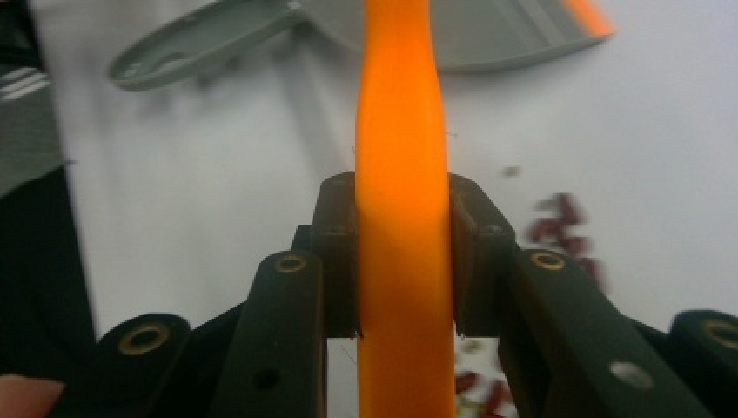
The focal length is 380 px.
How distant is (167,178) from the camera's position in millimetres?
213

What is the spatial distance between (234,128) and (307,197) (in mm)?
62

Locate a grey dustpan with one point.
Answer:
[436, 26]

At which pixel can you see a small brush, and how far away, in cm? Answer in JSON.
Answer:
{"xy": [402, 131], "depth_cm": 7.8}

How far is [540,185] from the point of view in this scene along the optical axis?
191 mm

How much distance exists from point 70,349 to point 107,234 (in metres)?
0.062

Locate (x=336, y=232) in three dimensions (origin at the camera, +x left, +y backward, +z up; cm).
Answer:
(0.6, -7.3, -0.5)

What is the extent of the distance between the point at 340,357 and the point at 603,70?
0.204m

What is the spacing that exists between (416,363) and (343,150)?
0.146m

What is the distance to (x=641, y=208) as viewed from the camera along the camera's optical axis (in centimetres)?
18.3

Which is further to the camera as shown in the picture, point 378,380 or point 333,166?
point 333,166

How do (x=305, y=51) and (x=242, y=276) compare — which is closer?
(x=242, y=276)

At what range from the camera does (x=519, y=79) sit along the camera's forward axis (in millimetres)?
207

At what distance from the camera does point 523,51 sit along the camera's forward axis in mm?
207

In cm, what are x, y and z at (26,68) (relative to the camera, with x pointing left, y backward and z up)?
(22.3, -24.6, 9.1)

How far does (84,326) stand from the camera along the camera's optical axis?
201 mm

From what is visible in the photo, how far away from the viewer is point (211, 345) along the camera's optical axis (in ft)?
0.220

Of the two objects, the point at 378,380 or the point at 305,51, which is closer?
the point at 378,380

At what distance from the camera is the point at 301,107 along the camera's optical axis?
217mm
